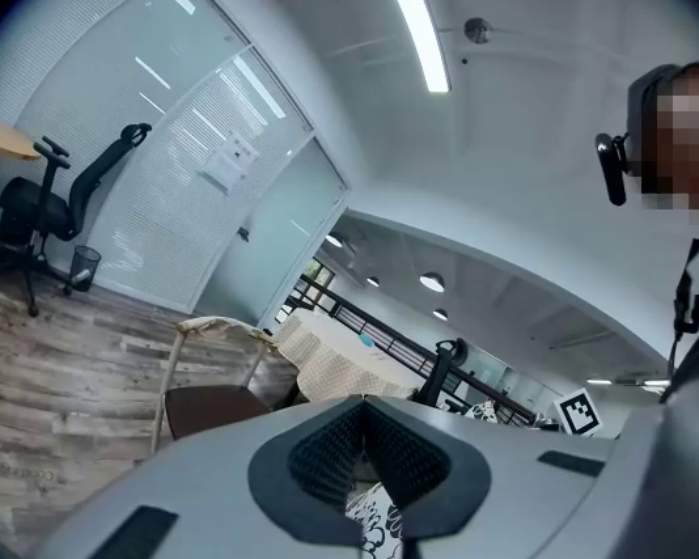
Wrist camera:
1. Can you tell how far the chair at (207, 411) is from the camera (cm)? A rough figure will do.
approximately 48 cm
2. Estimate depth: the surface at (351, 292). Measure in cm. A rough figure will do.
approximately 699 cm
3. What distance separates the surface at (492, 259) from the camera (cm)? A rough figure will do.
approximately 172 cm
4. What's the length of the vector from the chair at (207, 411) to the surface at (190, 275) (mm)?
approximately 1697 mm
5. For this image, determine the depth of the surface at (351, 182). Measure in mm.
approximately 2740 mm
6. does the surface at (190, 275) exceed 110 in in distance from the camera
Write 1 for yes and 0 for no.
0
